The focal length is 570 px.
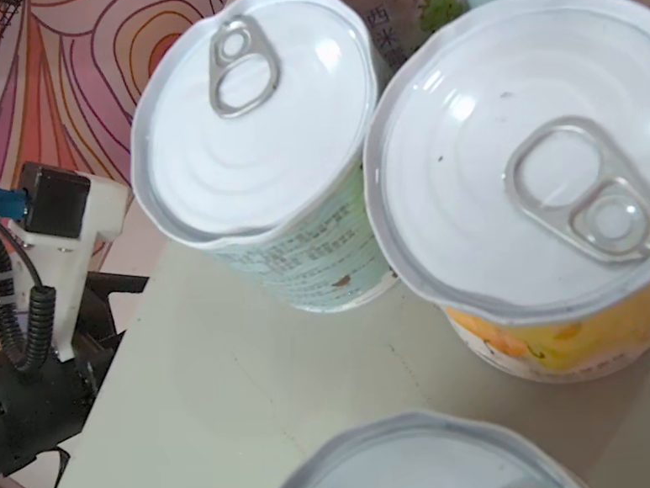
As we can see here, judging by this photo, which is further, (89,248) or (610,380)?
(89,248)

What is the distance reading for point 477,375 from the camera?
0.540ft

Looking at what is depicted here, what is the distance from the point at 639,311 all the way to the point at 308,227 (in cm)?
7.8

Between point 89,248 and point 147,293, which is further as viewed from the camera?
point 89,248

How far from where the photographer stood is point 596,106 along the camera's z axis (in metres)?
0.112

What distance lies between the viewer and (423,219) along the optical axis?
123 millimetres

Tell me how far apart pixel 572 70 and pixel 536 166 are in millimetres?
23

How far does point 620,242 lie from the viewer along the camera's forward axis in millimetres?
101

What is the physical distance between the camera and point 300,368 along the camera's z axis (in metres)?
0.191

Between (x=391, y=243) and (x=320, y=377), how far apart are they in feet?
0.250

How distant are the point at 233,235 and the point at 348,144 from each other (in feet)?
0.119

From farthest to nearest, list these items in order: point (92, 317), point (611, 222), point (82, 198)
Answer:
1. point (92, 317)
2. point (82, 198)
3. point (611, 222)

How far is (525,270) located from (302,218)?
0.057m

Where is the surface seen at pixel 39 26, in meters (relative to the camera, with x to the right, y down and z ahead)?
(-0.333, -0.243, 0.720)

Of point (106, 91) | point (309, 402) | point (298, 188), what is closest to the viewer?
point (298, 188)

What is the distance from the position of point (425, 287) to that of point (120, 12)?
79.2 cm

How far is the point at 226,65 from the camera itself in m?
0.167

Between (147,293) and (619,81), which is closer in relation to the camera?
(619,81)

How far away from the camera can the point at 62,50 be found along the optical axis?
0.746 metres

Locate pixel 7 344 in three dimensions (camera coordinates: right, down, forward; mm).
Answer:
(-158, 48, 310)

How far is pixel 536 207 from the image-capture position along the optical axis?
111 mm

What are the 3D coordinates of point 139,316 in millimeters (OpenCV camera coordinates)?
(-70, 26, 231)

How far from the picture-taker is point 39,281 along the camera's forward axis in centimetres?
30.7
